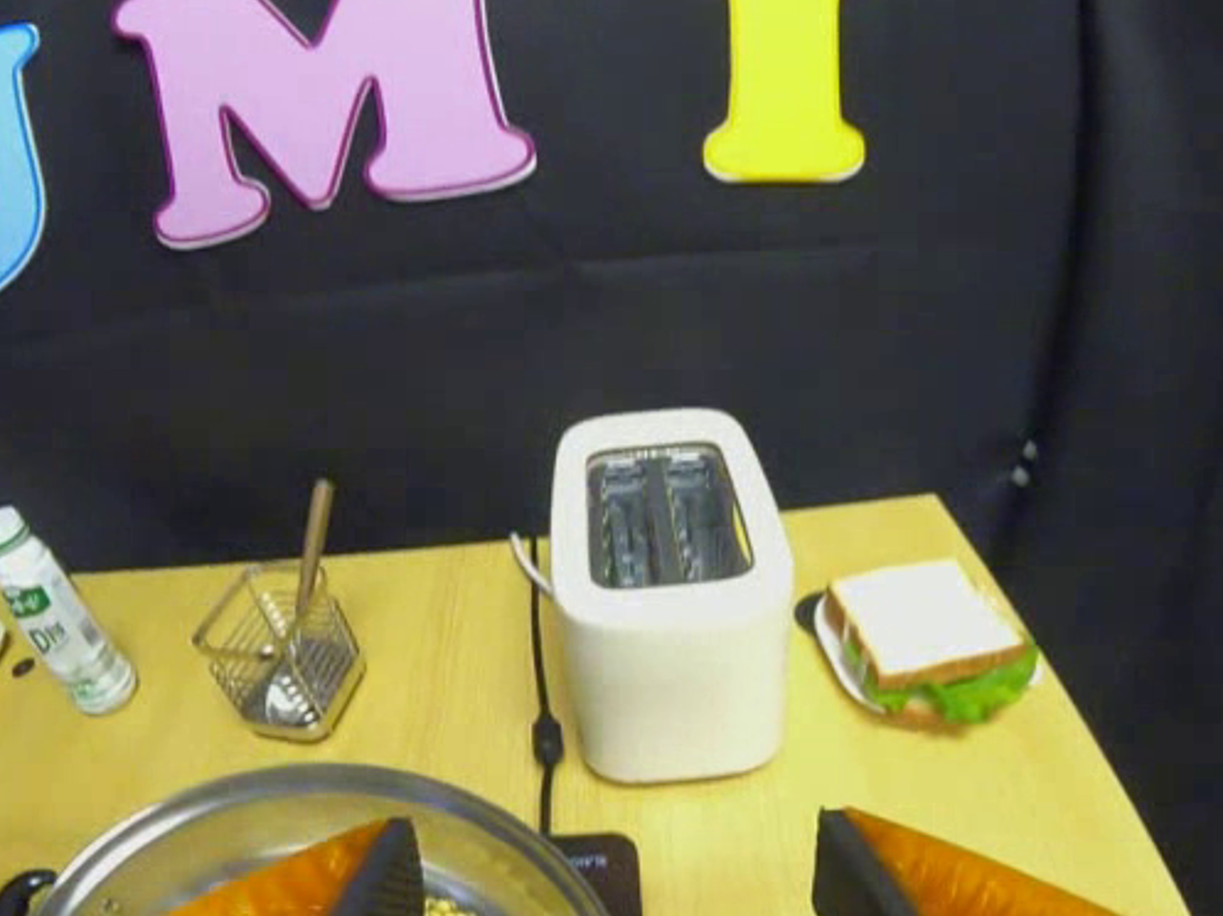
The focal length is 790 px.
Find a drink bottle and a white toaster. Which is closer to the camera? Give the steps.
Drink bottle: at (57, 611), depth ≈ 50.2 cm
White toaster: at (663, 594), depth ≈ 39.0 cm
Depths: 39.0 < 50.2
Closer: white toaster
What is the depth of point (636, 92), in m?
0.64
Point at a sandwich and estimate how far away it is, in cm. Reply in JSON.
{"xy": [924, 641], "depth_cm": 47.1}
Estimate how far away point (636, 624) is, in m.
0.38
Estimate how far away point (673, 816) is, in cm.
43.8
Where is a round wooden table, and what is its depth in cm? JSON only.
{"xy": [975, 762], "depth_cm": 43.2}
